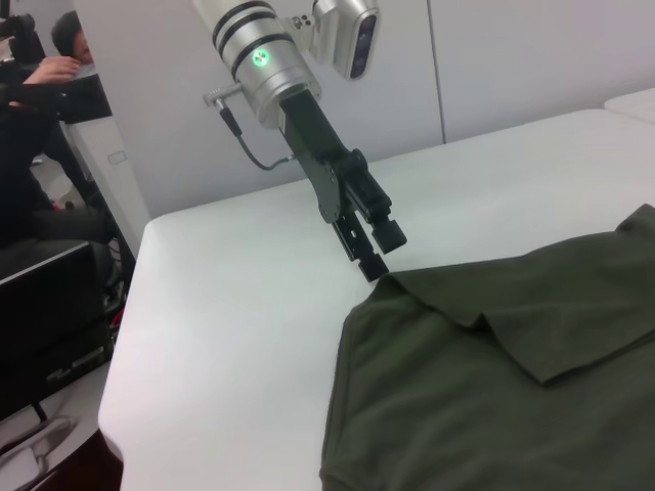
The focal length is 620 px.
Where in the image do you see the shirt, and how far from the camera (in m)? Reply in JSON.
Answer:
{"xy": [492, 378], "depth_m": 0.367}

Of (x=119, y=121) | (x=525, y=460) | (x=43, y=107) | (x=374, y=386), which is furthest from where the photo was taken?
(x=43, y=107)

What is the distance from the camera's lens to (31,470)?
2.328ft

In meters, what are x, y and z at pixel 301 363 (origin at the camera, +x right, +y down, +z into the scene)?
(-0.022, 0.079, 0.419)

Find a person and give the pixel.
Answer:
[51,62]

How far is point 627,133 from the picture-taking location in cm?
69.0

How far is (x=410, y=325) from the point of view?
42.5 cm

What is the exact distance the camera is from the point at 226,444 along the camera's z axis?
14.27 inches

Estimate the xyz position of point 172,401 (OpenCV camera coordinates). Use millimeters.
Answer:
(-106, 102, 411)

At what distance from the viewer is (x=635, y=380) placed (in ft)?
1.12

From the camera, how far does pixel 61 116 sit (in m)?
1.69

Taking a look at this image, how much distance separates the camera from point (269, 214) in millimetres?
690

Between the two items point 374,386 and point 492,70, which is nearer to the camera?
point 374,386

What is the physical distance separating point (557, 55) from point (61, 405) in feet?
2.56

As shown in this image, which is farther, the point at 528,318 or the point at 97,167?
the point at 97,167

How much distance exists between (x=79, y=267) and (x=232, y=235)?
257mm

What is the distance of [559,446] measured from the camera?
0.31 metres

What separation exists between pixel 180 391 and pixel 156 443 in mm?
48

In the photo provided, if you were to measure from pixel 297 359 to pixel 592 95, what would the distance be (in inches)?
23.80
